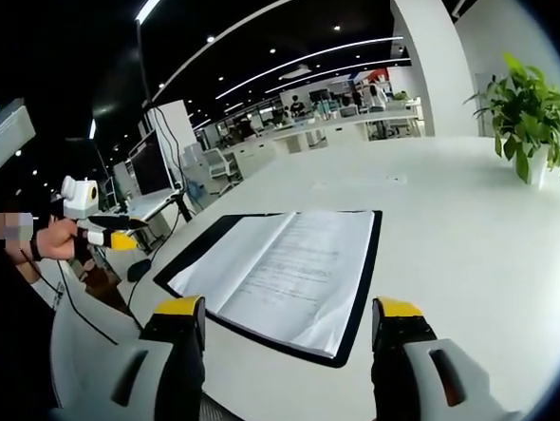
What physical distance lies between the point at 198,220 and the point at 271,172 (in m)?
0.437

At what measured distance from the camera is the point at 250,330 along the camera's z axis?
23.0 cm

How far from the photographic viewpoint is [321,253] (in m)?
0.325

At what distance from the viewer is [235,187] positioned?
0.935m

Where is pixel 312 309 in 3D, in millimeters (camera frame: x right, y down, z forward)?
(40, 123, 227)

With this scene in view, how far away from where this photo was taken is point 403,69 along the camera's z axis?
435.9cm

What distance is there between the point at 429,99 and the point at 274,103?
185.54 inches

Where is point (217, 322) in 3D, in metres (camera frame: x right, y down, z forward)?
(-0.096, 0.169, 0.260)

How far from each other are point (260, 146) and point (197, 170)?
168.9cm

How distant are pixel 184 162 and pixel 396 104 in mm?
4873

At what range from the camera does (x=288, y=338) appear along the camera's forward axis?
0.652ft

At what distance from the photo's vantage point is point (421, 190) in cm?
39.7

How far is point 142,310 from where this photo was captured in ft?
1.055

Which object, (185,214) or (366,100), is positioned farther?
(366,100)

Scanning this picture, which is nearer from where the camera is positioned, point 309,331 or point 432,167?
point 309,331

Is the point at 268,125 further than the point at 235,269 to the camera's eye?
Yes

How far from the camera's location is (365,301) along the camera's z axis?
0.220 m

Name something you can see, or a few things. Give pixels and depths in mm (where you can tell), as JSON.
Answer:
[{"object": "potted plant", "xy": [532, 115]}, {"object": "black folder", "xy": [364, 271], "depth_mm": 265}]
